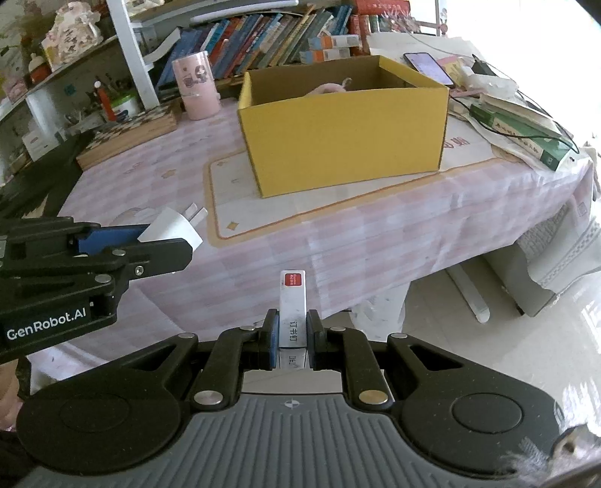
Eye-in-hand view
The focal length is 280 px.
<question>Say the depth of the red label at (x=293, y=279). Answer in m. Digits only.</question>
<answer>0.152</answer>
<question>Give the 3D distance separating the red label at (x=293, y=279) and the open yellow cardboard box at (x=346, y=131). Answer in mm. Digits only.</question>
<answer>201</answer>
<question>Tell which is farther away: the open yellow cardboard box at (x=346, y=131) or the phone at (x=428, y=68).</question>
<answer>phone</answer>
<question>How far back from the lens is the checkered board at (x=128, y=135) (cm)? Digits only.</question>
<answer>54.7</answer>
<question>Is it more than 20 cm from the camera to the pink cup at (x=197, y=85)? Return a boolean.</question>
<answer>true</answer>
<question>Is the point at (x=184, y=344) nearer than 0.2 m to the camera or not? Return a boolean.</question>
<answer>true</answer>
